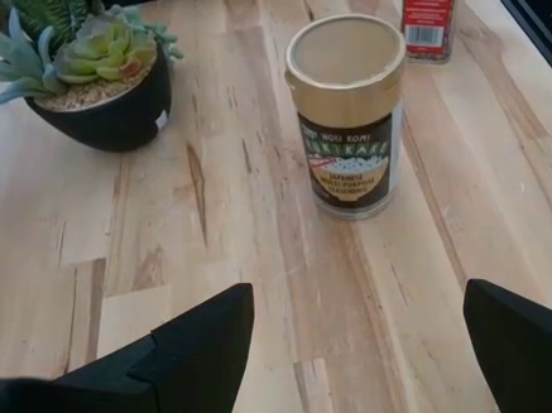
Q: Shifting the tan-topped jar which way, left or right in the camera view, would widen the horizontal gap between it and the potted plant?
A: right
Q: Someone meant to say 'the left one' of the tan-topped jar and the potted plant, as the camera sees them, but said 'the right one' by mistake. Which did they intend, the tan-topped jar or the potted plant?
A: the potted plant
